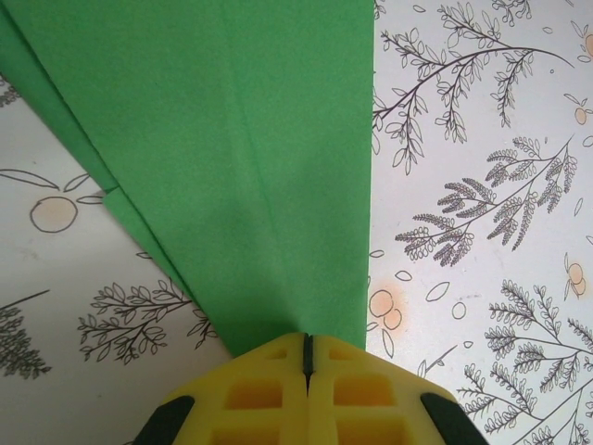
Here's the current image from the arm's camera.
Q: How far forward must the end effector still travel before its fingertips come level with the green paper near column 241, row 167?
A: Approx. 2.0 centimeters.
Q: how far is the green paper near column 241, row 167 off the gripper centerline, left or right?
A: 1.7 centimeters to the left to line up with the green paper near column 241, row 167.
